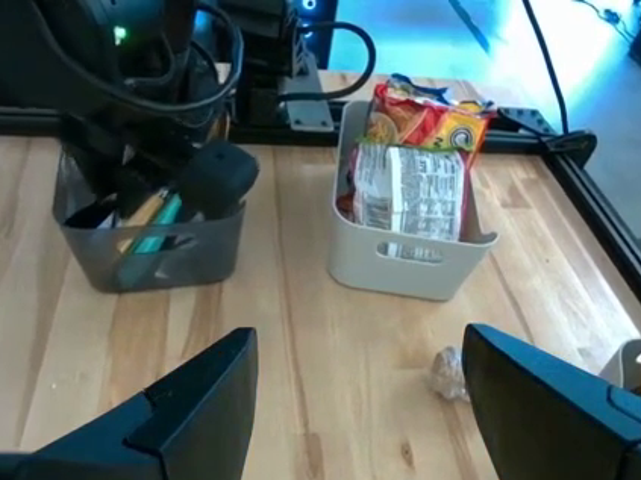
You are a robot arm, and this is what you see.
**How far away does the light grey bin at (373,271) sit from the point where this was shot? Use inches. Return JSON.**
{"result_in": 16.7}

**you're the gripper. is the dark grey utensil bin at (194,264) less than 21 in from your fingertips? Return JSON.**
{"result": true}

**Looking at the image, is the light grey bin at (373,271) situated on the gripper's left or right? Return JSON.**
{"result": "right"}

